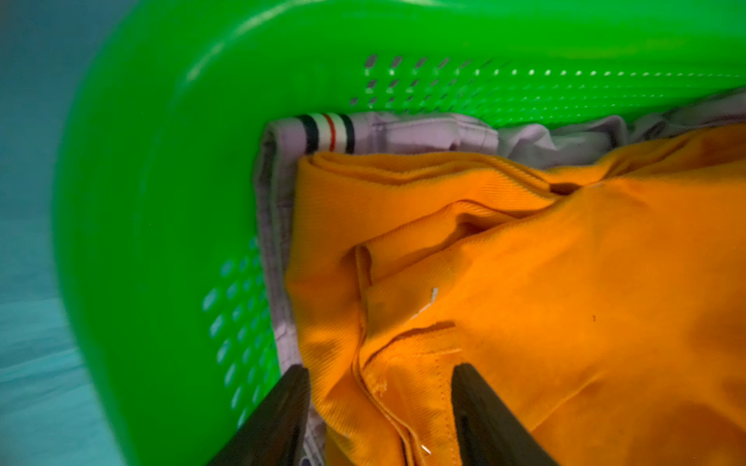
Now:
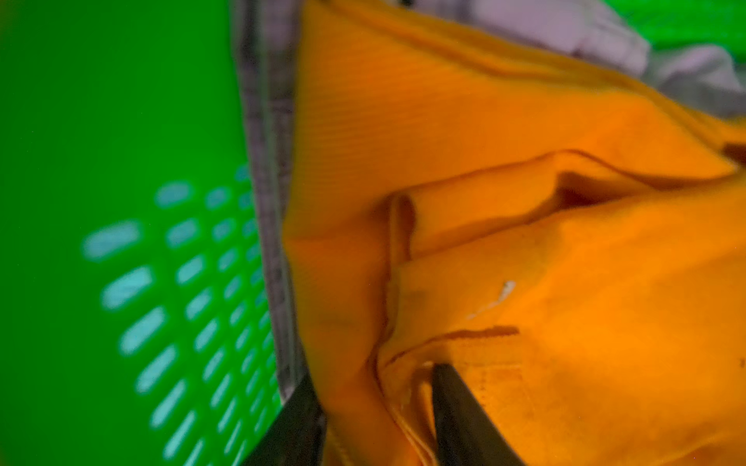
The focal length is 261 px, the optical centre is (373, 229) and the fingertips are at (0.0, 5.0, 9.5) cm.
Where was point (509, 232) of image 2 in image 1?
[431, 257]
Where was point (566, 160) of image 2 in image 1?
[460, 206]
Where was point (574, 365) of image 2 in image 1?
[496, 342]
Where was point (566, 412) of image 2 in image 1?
[495, 377]
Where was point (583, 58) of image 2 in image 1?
[457, 148]
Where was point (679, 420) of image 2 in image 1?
[572, 368]
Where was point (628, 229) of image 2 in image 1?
[501, 244]
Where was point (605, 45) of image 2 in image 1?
[470, 137]
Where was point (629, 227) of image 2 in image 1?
[502, 243]
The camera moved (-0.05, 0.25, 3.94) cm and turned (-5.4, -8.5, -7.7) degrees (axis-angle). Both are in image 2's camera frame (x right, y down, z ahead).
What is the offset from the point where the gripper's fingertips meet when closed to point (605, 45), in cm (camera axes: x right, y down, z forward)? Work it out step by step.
In image 1: (470, 137)
Lens distortion: small
Corrected for the turn = (470, 137) rotated by (5.4, 8.5, 7.7) degrees = (537, 119)
Disparity in y = 119 - 45 = 74 px
Pixels from centre = 119 - 229 = -110 px
Depth = (focal length * move down - pixels from centre * move ahead) / disparity = (261 * 0.25 - (-110) * 3.94) / 74 = (65.25 - (-433.4)) / 74 = 498.65 / 74 = 6.7 cm
Right of the camera ≈ 6.0 cm
Down from the camera ≈ -4.5 cm
Offset = (right, down, depth) - fingertips = (6.0, -4.5, 6.7) - (0.0, 5.0, 9.5) = (6.0, -9.5, -2.8) cm
Between the fingers? no
